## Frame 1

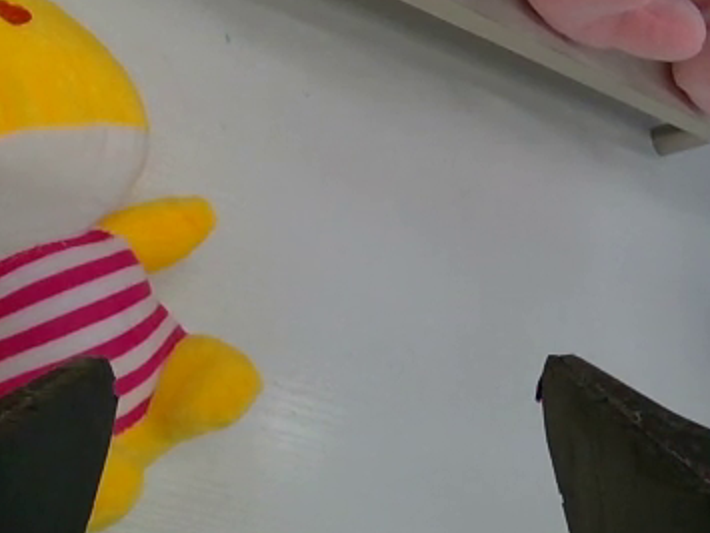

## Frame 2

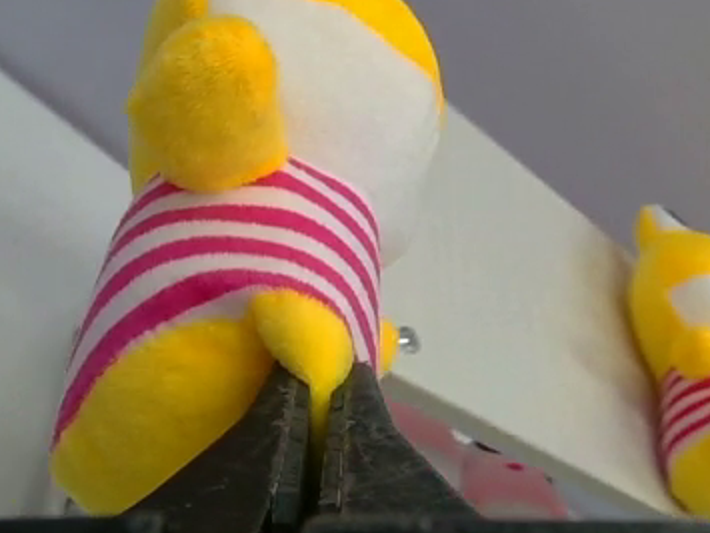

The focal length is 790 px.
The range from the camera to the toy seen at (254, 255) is 14.2 centimeters.
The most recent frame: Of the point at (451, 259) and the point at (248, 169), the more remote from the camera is the point at (451, 259).
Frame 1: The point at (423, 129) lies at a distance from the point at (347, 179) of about 6.7 centimeters.
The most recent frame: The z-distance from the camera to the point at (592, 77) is 59.4 centimeters.
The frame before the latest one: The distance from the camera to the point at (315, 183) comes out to 38.8 centimeters.
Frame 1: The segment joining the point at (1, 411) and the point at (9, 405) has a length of 0.3 centimeters.
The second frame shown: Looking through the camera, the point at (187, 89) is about 14.9 centimeters away.
